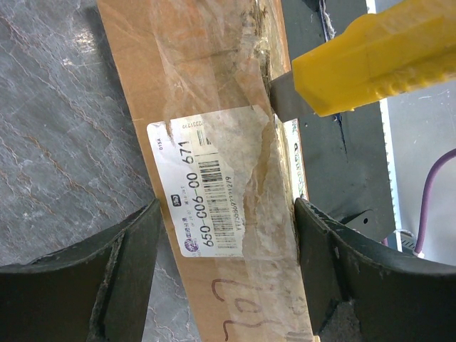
**Question:** What size is the white label at (195, 177) along its longest edge?
**Answer:** 2.9 in

**Question:** Along the viewing direction, how far away is the white label at (195, 177)?
**Answer:** 5.3 in

**Question:** Please estimate how far the white label at (195, 177) lies from the yellow utility knife at (395, 51).
**Answer:** 3.6 in

**Question:** Give me the depth of the yellow utility knife.
**Answer:** 3.3 in

